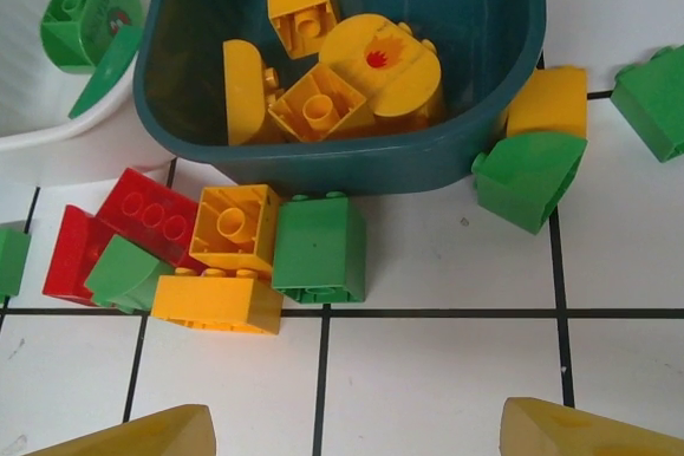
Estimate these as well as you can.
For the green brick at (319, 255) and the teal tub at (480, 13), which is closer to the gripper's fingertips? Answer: green brick
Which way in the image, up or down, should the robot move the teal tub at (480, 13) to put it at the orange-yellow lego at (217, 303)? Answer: down
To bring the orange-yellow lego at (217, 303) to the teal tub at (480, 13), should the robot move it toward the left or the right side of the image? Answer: right
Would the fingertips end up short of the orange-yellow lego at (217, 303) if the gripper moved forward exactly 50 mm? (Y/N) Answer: Y
